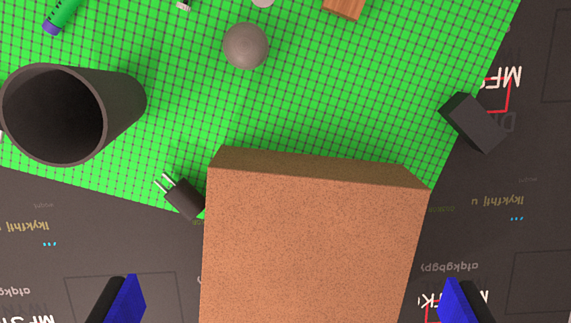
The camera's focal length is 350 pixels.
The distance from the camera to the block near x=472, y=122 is 345 millimeters.
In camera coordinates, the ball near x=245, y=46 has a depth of 301 millimeters.
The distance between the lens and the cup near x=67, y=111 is 309 millimeters.
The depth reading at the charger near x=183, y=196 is 358 millimeters.
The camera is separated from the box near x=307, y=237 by 319 millimeters.
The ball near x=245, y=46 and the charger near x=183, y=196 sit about 164 millimeters from each other.
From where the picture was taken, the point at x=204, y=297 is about 335 millimeters away.
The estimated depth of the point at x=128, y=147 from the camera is 369 millimeters.
